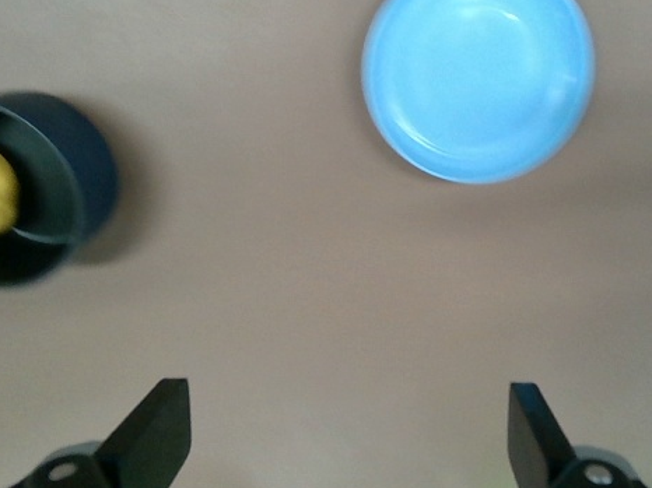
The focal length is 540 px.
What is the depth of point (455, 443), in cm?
63.0
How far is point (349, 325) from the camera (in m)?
0.582
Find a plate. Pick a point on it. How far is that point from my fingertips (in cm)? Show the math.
Where the fingertips would meet: pixel (354, 392), depth ≈ 16.4 cm
Plate: pixel (477, 66), depth ≈ 49.5 cm
Ahead = object depth - fingertip depth = 49.5 - 16.4 = 33.1 cm
Right of the fingertips ≈ 9.1 cm
Down from the fingertips ≈ -17.8 cm
Distance = sqrt(ahead^2 + right^2 + down^2) = sqrt(33.1^2 + 9.1^2 + (-17.8)^2) = 38.7 cm
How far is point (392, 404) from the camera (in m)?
0.614
